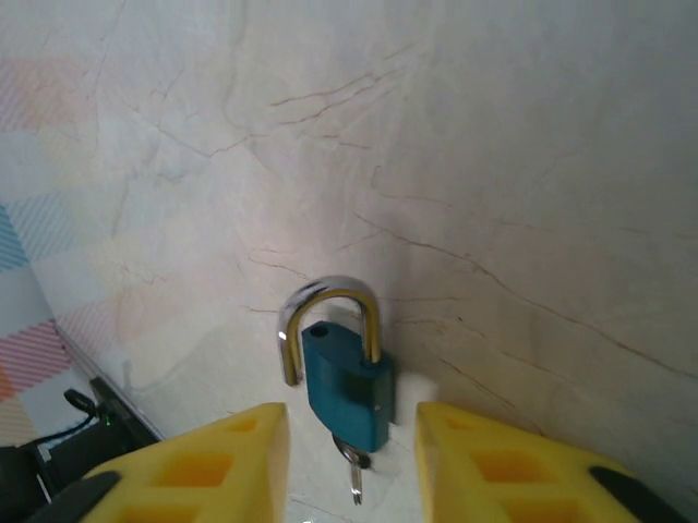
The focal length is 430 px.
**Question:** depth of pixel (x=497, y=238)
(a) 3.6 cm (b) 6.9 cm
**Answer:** (b)

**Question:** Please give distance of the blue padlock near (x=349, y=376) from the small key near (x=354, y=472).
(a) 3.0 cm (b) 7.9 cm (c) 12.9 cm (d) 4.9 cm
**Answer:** (d)

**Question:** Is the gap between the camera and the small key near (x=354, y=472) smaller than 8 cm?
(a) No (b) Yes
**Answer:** (a)

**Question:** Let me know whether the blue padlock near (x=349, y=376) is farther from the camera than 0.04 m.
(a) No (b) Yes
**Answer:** (b)

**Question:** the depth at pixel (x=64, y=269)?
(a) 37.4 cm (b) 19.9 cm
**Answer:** (a)

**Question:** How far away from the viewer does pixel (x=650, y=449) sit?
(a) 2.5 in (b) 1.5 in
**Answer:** (a)

